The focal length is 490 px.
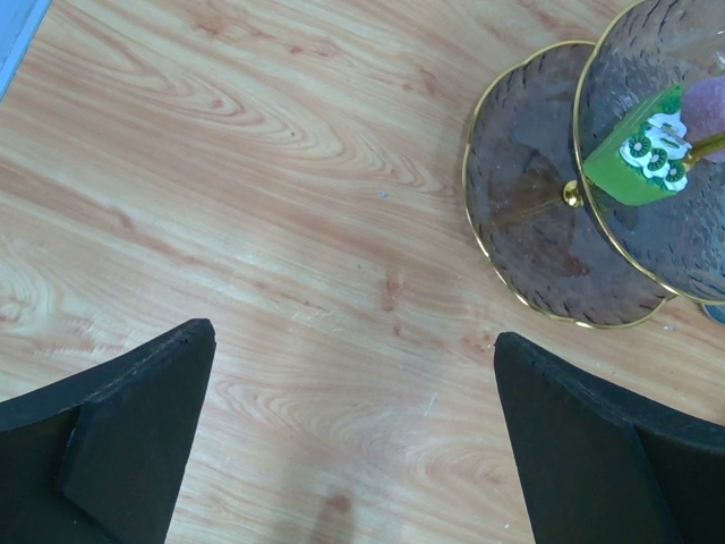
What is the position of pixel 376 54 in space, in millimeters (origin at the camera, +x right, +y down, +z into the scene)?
(11, -181, 409)

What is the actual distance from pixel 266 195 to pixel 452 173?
0.513 feet

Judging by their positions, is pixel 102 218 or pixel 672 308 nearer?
pixel 102 218

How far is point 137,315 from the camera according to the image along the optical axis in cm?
35.9

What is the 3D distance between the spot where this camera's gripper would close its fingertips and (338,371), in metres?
0.24

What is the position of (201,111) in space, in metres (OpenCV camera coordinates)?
(-0.126, -0.125, 0.378)

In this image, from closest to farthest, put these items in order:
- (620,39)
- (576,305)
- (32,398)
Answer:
(32,398) < (620,39) < (576,305)

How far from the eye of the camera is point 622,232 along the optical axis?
0.31 meters

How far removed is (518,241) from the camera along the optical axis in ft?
1.33

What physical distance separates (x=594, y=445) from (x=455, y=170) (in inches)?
13.89

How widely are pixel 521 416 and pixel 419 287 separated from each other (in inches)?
11.07

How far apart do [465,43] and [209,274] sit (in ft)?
0.96

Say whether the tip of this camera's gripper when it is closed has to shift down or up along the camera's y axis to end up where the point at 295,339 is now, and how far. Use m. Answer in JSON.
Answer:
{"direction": "down", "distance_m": 0.032}

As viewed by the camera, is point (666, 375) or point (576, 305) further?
point (666, 375)

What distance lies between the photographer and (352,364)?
389 millimetres

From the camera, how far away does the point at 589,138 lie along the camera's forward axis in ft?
0.96

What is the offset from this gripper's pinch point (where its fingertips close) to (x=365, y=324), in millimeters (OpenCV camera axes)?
(5, 22, 244)

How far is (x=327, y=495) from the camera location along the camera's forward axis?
0.38 m

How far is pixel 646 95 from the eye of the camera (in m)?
0.31

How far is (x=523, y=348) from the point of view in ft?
0.41

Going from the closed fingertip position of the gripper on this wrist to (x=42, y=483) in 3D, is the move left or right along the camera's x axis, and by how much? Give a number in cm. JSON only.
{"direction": "left", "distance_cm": 4.3}

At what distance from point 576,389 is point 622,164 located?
0.765 ft

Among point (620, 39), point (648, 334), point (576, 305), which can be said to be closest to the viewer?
point (620, 39)

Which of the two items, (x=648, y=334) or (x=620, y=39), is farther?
(x=648, y=334)

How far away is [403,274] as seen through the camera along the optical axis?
1.318 ft

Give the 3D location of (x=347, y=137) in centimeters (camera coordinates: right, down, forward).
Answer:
(-1.3, -10.9, 40.0)

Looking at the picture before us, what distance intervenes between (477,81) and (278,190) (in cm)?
19.9
